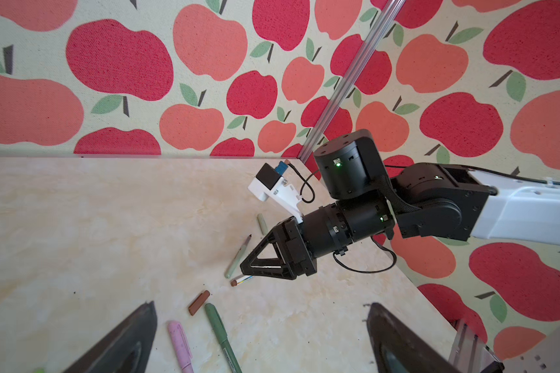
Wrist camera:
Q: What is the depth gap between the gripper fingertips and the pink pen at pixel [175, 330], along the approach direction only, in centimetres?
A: The pink pen at pixel [175, 330]: 13.4 centimetres.
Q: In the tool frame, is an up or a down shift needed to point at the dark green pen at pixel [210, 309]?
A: You'd move down.
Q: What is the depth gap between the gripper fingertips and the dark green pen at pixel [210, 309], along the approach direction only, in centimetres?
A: The dark green pen at pixel [210, 309]: 17.1 centimetres.
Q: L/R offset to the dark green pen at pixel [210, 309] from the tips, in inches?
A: 3.1 inches left, approximately.
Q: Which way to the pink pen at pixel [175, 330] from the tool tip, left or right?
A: Left.
